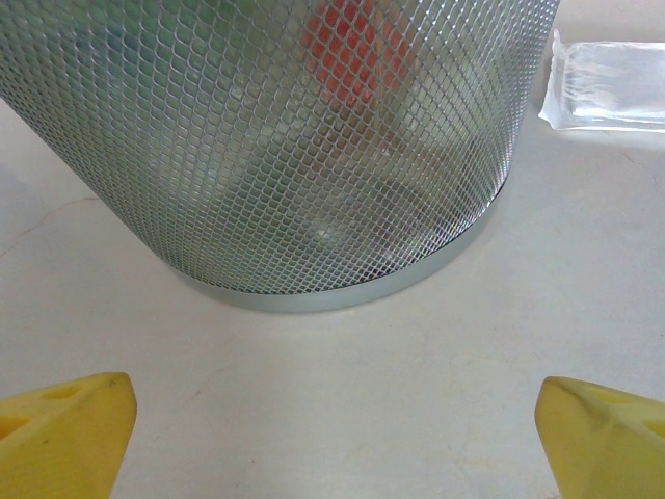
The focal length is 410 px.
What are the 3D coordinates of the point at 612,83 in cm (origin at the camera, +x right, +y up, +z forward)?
(17.0, 10.0, 24.4)

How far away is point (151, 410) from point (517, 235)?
6.96 inches

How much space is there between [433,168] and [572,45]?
0.736 ft

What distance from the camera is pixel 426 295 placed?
0.580 ft

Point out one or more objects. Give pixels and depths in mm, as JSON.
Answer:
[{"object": "bin", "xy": [271, 146], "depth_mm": 110}]

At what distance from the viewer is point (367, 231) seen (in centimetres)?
14.3

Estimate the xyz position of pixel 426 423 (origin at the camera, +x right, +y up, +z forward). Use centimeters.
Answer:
(3.4, -6.2, 14.5)

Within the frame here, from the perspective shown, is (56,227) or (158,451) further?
(56,227)

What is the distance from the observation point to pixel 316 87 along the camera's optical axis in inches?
3.93

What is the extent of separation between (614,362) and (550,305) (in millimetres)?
29

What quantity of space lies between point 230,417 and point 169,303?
0.07 meters

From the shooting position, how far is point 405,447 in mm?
141

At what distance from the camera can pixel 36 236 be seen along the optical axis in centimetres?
24.3

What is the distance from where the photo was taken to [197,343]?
0.591ft

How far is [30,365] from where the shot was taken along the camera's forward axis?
0.19m

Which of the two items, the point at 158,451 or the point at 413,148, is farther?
the point at 158,451

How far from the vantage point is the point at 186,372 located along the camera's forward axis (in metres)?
0.17

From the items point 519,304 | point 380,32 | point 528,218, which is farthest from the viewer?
point 528,218
